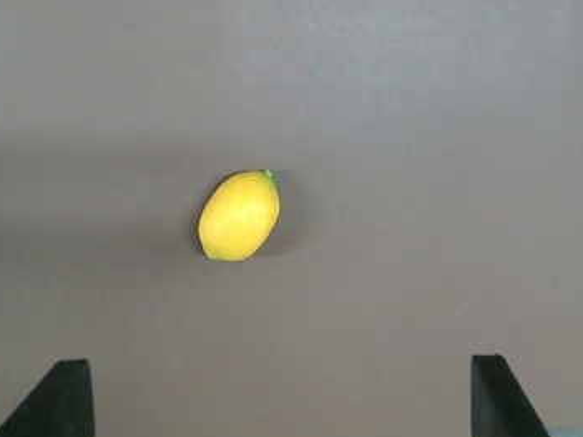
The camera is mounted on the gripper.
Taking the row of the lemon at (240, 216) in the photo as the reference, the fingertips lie below it.
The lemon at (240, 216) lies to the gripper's left.
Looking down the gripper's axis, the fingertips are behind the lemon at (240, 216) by 390 millimetres.
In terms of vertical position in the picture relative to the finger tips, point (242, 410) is further down.
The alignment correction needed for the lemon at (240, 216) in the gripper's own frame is 60 millimetres to the left and 59 millimetres down.
